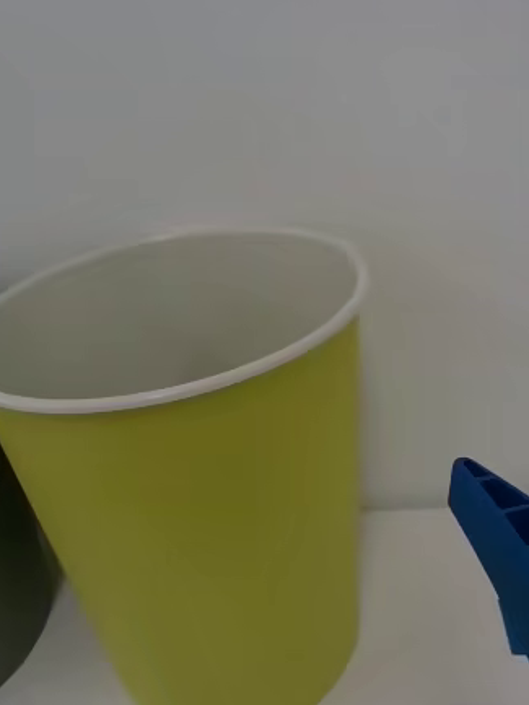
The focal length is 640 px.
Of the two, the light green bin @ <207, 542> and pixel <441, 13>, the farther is pixel <441, 13>.
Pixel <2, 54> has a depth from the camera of 13.9 inches.
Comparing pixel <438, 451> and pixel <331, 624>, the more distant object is pixel <438, 451>.
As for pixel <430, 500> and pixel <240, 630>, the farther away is pixel <430, 500>.
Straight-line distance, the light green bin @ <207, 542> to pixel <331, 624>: 4.3 inches.
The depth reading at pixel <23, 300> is 13.5 inches.
